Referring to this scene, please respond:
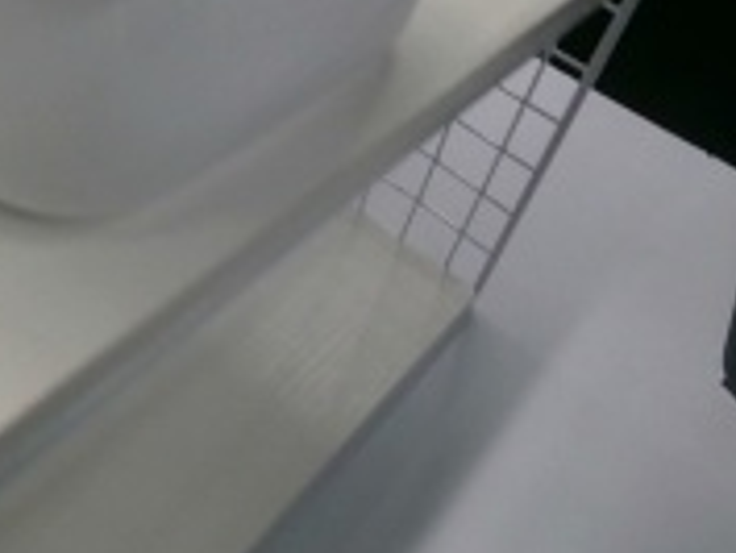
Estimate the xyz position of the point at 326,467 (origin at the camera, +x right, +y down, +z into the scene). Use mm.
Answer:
(-17, 72, 348)

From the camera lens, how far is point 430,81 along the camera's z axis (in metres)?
0.214

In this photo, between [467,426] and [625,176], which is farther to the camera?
[625,176]

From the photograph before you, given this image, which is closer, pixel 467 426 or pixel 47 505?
pixel 47 505

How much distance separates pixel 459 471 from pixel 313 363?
7.3 cm

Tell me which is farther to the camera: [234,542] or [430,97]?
[234,542]

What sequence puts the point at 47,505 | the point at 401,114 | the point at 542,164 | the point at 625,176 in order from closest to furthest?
the point at 401,114
the point at 47,505
the point at 542,164
the point at 625,176

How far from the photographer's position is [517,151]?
1.736ft

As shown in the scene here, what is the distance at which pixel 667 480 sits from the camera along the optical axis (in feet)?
1.328

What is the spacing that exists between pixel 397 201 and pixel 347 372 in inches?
5.06

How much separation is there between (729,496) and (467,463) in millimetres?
115

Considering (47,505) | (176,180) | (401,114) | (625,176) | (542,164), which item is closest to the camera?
(176,180)

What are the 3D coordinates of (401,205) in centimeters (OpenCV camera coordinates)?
(1.6, -3.7, 47.4)

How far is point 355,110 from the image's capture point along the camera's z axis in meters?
0.200

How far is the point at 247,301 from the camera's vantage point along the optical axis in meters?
0.387

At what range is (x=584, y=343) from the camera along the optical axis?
0.446 meters

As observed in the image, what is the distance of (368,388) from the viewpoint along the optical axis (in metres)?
0.373

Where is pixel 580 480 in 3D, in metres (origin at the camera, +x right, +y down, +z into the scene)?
(0.086, 0.084, 0.392)

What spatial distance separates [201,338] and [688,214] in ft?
0.988

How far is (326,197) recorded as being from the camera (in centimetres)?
18.6

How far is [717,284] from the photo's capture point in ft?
1.628

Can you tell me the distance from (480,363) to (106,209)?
0.281 m

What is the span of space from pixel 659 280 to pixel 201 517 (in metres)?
0.280
